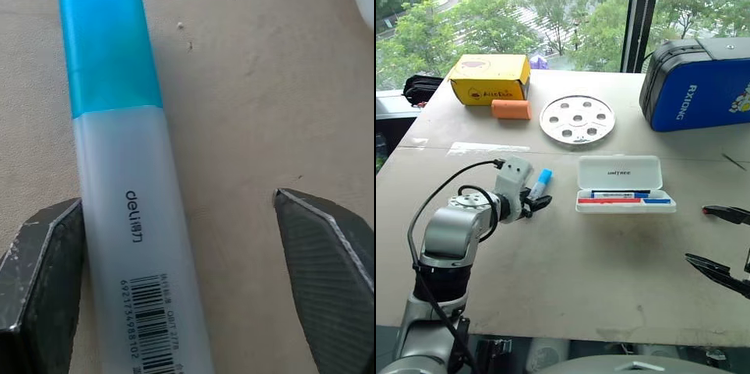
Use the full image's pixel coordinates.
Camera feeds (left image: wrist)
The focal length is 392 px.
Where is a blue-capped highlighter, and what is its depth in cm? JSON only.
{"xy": [127, 220], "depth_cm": 9.1}
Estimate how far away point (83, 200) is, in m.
0.095
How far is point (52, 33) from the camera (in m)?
0.123
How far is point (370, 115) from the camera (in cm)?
12.3
